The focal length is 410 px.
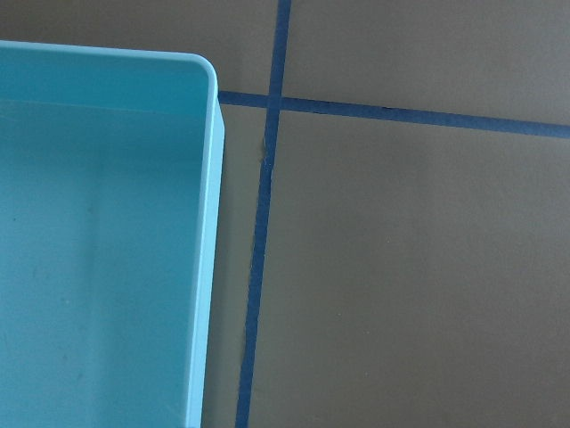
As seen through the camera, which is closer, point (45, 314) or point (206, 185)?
point (206, 185)

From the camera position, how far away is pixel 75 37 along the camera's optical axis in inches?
12.75

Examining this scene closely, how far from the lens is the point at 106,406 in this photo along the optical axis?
0.321 meters

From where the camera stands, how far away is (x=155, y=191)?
0.322 meters

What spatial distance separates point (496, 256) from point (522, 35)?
17.8cm

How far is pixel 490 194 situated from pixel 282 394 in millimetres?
228

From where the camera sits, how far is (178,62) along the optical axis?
22.3 cm

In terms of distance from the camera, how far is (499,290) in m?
0.327

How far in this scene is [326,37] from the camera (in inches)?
12.86

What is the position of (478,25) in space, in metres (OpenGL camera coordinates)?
(0.154, 0.149, -0.328)

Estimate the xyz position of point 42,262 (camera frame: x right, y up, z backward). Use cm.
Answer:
(-19.0, -3.9, -32.1)

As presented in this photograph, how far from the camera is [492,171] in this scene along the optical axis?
32.7 centimetres

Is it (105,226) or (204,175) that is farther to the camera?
(105,226)

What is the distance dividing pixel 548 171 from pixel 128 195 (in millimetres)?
333

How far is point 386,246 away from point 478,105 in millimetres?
134

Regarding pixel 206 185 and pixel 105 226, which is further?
pixel 105 226

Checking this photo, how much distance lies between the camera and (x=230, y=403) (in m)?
0.324

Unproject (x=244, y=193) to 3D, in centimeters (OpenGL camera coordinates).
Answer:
(-3.3, 1.5, -32.5)

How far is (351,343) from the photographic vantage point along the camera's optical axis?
326 millimetres

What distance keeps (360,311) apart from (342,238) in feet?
0.195

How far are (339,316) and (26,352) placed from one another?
0.811ft
